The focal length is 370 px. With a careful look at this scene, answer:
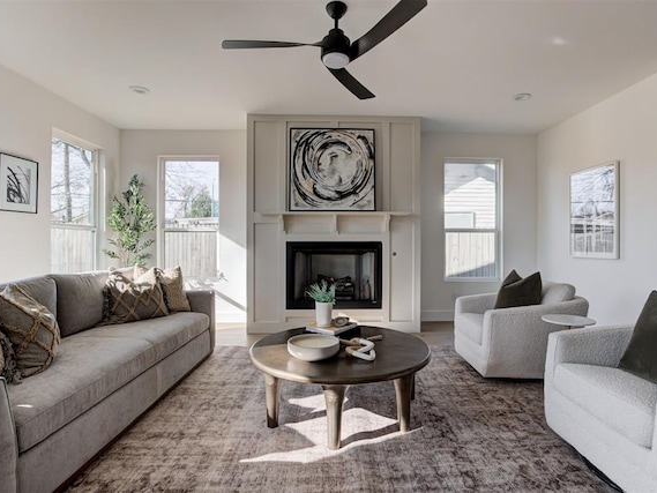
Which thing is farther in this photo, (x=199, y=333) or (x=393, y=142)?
(x=393, y=142)

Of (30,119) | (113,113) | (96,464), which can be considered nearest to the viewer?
(96,464)

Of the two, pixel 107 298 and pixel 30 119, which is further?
pixel 30 119

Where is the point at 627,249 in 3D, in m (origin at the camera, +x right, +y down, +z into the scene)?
(2.94, 0.04, 3.52)

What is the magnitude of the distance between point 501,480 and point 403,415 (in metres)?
0.56

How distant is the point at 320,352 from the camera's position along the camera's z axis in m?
2.02

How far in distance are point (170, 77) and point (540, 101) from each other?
3.75m

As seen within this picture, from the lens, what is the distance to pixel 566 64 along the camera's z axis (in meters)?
3.03

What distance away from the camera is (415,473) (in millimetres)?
1718

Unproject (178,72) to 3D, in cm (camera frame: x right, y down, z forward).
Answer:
(-133, -155, 330)

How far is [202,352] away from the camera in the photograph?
3260mm

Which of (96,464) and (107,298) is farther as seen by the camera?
(107,298)

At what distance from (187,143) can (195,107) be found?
1.04 meters

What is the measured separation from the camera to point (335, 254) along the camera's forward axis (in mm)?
4597

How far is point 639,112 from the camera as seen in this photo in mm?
3388

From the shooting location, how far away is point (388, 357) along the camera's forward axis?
2.11 m

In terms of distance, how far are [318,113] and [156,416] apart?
346cm

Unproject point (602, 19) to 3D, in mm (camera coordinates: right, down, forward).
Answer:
(1830, -1519, 2403)

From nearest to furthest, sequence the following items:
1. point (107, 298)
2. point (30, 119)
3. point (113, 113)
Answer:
point (107, 298) < point (30, 119) < point (113, 113)

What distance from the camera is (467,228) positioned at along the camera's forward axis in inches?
202

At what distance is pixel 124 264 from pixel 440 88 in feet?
14.7

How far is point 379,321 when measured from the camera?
444 cm

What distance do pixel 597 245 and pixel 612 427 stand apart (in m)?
3.04
